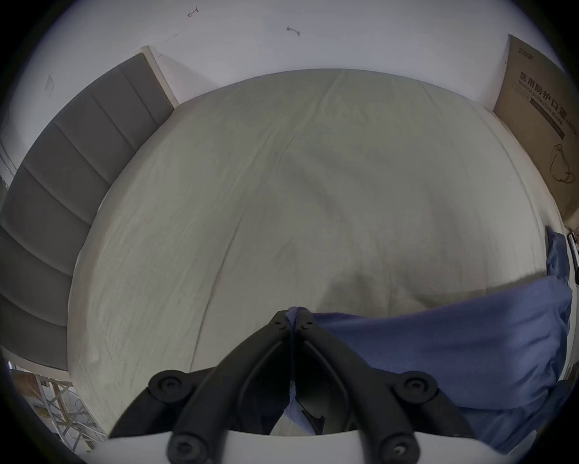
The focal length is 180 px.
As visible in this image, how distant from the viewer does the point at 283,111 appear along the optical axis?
0.297 meters

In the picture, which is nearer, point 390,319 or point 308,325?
point 308,325

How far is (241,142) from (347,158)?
172 millimetres

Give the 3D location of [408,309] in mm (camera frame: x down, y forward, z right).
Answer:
(65, 118, 99)

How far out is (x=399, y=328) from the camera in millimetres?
109

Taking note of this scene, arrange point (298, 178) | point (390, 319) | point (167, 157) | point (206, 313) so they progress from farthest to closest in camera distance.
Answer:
1. point (167, 157)
2. point (298, 178)
3. point (206, 313)
4. point (390, 319)

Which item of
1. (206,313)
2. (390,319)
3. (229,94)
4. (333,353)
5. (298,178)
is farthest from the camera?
(229,94)

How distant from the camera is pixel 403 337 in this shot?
10.4 cm

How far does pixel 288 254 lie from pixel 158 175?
1.059 feet

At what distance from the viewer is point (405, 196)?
0.546ft

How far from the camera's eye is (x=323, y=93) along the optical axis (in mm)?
320

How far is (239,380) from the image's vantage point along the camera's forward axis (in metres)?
0.045

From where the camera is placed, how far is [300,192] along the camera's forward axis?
191mm

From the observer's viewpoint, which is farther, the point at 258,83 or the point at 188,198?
the point at 258,83

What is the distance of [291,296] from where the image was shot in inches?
5.62

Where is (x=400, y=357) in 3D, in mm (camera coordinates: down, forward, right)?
(96, 97, 85)

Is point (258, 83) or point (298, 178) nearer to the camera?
point (298, 178)

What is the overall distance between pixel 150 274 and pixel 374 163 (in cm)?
31.6

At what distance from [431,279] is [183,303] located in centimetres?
24.3

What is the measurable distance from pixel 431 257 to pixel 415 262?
0.064 feet

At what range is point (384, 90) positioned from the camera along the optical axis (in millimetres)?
313

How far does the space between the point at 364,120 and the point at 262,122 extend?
17.9cm

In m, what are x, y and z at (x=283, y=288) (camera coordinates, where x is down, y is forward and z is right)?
(0.048, 0.147, -0.005)
